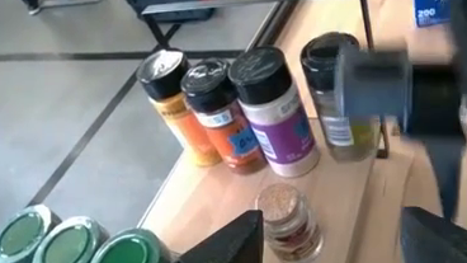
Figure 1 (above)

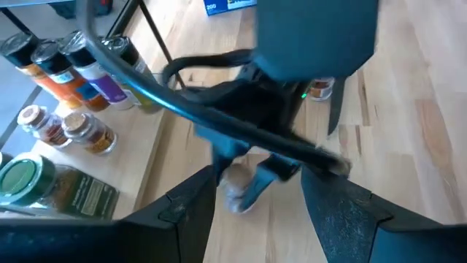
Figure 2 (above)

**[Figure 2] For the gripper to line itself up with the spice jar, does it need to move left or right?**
Left.

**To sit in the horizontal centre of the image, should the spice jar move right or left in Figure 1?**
Right.

